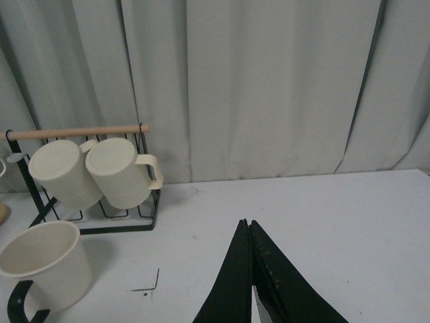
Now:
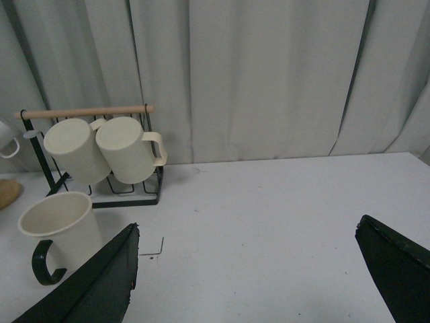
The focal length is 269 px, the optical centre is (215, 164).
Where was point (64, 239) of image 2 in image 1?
[47, 277]
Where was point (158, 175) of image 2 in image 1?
[155, 197]
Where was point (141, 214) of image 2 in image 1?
[135, 241]
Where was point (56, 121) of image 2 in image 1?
[46, 141]
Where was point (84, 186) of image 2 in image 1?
[74, 211]
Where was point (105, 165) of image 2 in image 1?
[97, 189]
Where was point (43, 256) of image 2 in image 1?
[21, 300]
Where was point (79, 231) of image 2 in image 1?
[64, 269]
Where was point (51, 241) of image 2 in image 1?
[31, 282]
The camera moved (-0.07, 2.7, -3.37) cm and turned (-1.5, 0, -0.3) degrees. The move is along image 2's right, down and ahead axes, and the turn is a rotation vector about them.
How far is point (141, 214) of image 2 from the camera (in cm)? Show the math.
In image 1: (135, 241)
Lens distortion: small
Corrected for the turn = (135, 241) rotated by (1.5, 0, 0.3) degrees = (135, 233)
Shift in y = 233 - 214 = 19 px
Pixels from centre = 233 - 164 = 69 px
Depth = (focal length * move down - pixels from centre * move ahead) / shift = (269 * 2.7 - 69 * (-3.37)) / 19 = (726.3 - (-232.53)) / 19 = 958.83 / 19 = 50.5 cm
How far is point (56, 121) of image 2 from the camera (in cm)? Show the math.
In image 1: (46, 141)
Lens distortion: small
Corrected for the turn = (46, 141) rotated by (1.5, 0, 0.3) degrees = (46, 133)
Shift in y = 133 - 121 = 12 px
Pixels from centre = 133 - 164 = -31 px
Depth = (focal length * move down - pixels from centre * move ahead) / shift = (269 * 2.7 - (-31) * (-3.37)) / 12 = (726.3 - 104.47) / 12 = 621.83 / 12 = 51.8 cm
